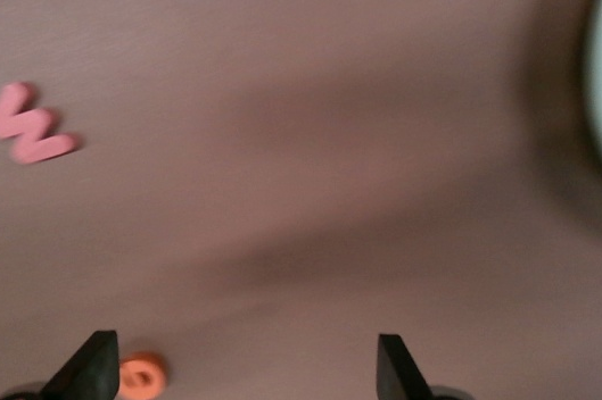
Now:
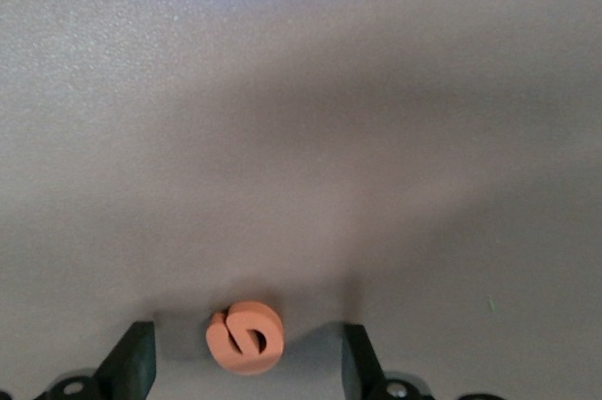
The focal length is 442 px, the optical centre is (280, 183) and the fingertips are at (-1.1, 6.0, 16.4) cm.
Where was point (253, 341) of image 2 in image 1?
[140, 380]
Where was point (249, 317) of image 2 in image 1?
[138, 363]
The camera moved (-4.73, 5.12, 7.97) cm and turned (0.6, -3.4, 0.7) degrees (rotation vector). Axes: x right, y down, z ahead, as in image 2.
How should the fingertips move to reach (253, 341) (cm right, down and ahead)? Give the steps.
Match in image 1: (140, 380)
Lens distortion: small
With the camera's turn undone = (140, 380) rotated by (-0.6, 3.4, -0.7) degrees = (170, 384)
Shift in x = 170 - 253 = -83 px
Pixels from centre = 170 - 280 = -110 px
Depth = (focal length * move right - pixels from centre * move ahead) / shift = (442 * (-4.73) - (-110) * 7.97) / (-83) = (-2090.66 - (-876.7)) / (-83) = -1213.96 / (-83) = 14.6 cm
Right of the camera = (x - centre x) * depth / focal length = (253 - 280) * 14.6 / 442 = -0.9 cm
Down from the camera = (y - centre y) * depth / focal length = (341 - 183) * 14.6 / 442 = 5.2 cm
Offset = (right, down, depth) - fingertips = (-0.9, 5.2, 14.6) - (-1.1, 6.0, 16.4) = (0.2, -0.8, -1.8) cm
Would the fingertips close on that exact spot? yes
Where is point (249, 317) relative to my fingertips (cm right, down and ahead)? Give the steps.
Match in image 1: (138, 363)
Lens distortion: small
With the camera's turn undone = (138, 363) rotated by (-0.6, 3.4, -0.7) degrees = (168, 367)
Shift in x = 168 - 249 = -81 px
Pixels from centre = 168 - 280 = -112 px
Depth = (focal length * move right - pixels from centre * move ahead) / shift = (442 * (-4.73) - (-112) * 7.97) / (-81) = (-2090.66 - (-892.64)) / (-81) = -1198.02 / (-81) = 14.8 cm
Right of the camera = (x - centre x) * depth / focal length = (249 - 280) * 14.8 / 442 = -1.0 cm
Down from the camera = (y - centre y) * depth / focal length = (317 - 183) * 14.8 / 442 = 4.5 cm
Offset = (right, down, depth) - fingertips = (-1.0, 4.5, 14.8) - (-1.1, 6.0, 16.4) = (0.1, -1.5, -1.6) cm
Would the fingertips close on that exact spot? maybe
